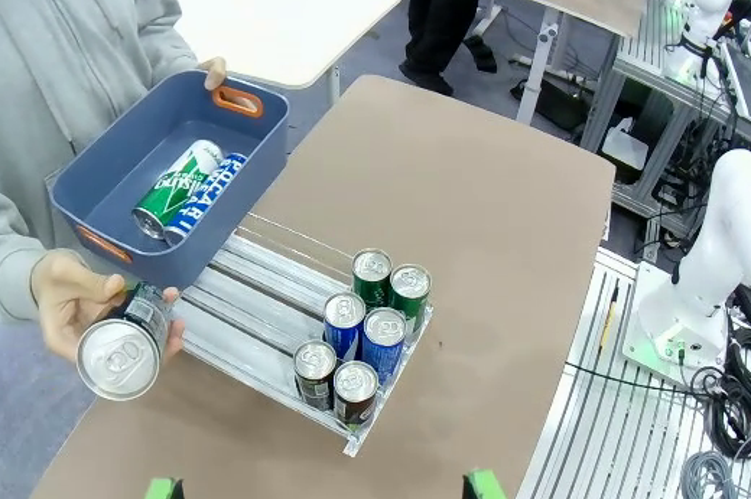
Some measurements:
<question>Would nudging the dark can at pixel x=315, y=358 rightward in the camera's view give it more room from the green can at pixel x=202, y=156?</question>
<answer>yes</answer>
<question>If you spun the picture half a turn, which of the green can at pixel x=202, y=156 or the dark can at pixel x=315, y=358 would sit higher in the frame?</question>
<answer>the dark can</answer>
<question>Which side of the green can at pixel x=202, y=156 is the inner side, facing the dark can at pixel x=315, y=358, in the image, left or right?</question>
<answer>right</answer>
